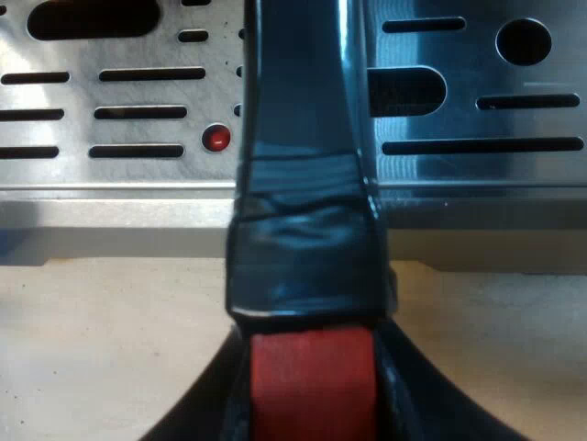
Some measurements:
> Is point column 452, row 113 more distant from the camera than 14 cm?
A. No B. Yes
B.
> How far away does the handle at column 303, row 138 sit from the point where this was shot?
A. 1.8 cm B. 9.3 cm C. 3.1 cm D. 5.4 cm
B.
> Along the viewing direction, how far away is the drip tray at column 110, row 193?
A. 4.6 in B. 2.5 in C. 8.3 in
C.
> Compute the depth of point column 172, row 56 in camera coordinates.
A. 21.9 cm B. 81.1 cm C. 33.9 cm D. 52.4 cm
A.
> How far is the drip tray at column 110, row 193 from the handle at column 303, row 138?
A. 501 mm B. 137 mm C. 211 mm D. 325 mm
B.
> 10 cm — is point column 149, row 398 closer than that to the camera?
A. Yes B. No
B.
